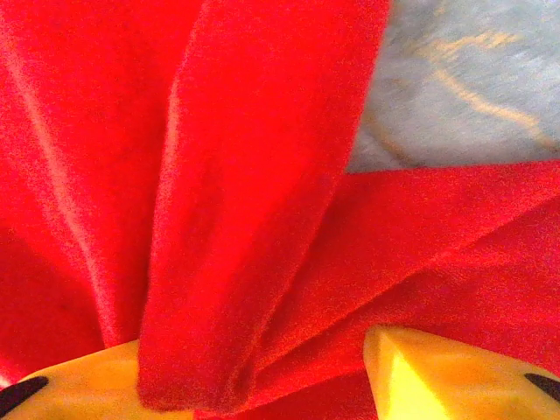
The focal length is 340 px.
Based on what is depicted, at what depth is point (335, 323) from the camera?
0.280 feet

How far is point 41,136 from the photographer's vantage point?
0.074 metres

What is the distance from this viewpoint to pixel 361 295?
76 millimetres

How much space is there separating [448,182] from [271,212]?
37mm

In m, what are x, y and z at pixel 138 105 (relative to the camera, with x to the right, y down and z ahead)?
(-0.030, -0.022, 0.072)

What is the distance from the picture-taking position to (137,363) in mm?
70

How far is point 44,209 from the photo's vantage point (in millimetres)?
89

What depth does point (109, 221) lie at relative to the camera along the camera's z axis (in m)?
0.077

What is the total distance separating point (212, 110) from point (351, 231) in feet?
0.126

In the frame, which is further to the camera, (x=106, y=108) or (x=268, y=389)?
(x=268, y=389)

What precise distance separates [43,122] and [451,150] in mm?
85

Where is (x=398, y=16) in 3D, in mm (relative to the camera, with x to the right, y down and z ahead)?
(21, -35, 61)

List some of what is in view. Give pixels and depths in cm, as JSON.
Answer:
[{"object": "red t-shirt", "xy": [263, 175], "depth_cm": 6.9}]

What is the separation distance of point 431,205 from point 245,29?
5.0cm

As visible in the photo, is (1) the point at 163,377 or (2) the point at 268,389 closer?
(1) the point at 163,377

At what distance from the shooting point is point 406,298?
8.3cm

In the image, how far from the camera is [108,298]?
0.083 m
